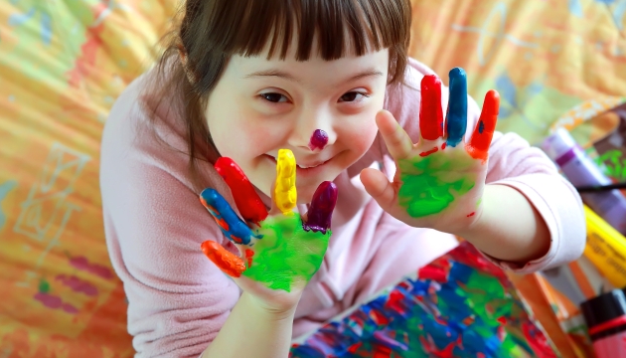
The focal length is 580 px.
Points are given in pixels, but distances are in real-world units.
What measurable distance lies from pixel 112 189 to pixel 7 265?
33 cm

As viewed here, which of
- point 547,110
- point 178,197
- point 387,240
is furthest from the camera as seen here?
point 547,110

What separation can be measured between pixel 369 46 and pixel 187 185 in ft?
0.98

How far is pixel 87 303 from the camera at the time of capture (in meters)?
0.93

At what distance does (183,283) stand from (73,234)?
1.19 ft

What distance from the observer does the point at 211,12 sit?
54 centimetres

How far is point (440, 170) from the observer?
0.56m

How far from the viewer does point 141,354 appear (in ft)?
2.46

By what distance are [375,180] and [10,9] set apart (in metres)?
0.91

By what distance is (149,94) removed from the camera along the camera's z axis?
2.43 ft

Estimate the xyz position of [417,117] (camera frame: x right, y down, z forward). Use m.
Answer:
(0.15, -0.09, 0.82)

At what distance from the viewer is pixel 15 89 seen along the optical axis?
1063 mm

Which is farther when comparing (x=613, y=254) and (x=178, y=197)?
(x=613, y=254)

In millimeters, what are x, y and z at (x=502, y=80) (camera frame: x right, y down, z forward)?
(388, -203, 1175)

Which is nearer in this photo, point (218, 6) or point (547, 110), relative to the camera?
point (218, 6)

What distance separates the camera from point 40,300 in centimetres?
93

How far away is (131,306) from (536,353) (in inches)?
22.9

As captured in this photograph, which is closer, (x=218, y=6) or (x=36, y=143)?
(x=218, y=6)

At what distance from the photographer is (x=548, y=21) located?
4.03 ft

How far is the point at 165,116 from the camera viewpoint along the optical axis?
72 centimetres

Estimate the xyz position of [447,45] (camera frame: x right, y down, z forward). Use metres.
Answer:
(0.28, -0.28, 1.19)

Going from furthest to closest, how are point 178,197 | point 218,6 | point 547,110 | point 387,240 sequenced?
1. point 547,110
2. point 387,240
3. point 178,197
4. point 218,6

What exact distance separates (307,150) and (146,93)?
0.96 feet
